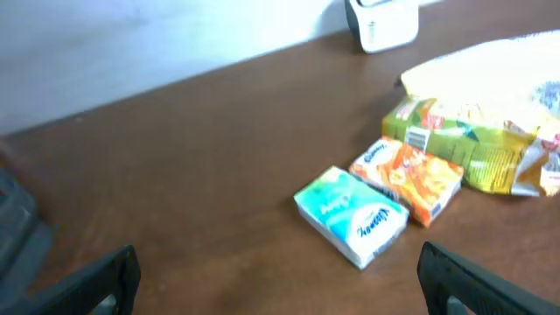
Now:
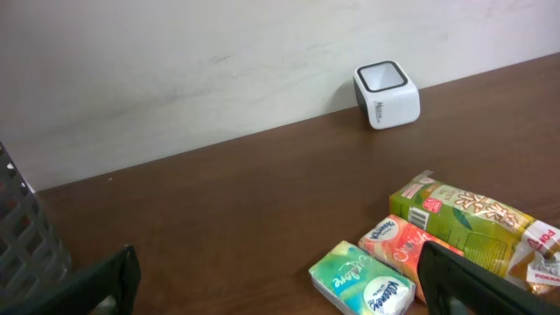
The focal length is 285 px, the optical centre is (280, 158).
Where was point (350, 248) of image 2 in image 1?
[340, 174]
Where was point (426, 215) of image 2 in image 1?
[426, 134]
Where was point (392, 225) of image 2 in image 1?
[385, 147]
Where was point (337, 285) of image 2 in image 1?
[323, 212]
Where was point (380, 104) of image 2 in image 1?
[373, 23]
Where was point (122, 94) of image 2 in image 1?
[75, 18]
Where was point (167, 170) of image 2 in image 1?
[139, 107]
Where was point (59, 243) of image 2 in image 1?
[15, 185]
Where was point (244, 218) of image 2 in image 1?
[224, 151]
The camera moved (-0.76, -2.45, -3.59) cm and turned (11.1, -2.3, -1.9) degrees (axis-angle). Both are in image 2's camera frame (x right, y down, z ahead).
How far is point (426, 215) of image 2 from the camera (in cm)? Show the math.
Match in image 1: (426, 134)
Lens distortion: small
Without the rotation = (426, 134) rotated by (-11.1, 2.3, 1.9) degrees = (441, 195)
Disparity in y = 195 - 215 = -20 px
Pixels from centre = 195 - 158 = 37 px
Depth = (focal length * move down - pixels from centre * move ahead) / disparity = (285 * (-2.45) - 37 * (-3.59)) / (-20) = (-698.25 - (-132.83)) / (-20) = -565.42 / (-20) = 28.3 cm
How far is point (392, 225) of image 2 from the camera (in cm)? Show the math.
Match in image 1: (385, 147)
Lens distortion: small
Without the rotation = (385, 147) rotated by (-11.1, 2.3, 1.9) degrees = (399, 207)
Disparity in y = 207 - 225 = -18 px
Pixels from centre = 207 - 158 = 49 px
Depth = (focal length * move down - pixels from centre * move ahead) / disparity = (285 * (-2.45) - 49 * (-3.59)) / (-18) = (-698.25 - (-175.91)) / (-18) = -522.34 / (-18) = 29.0 cm
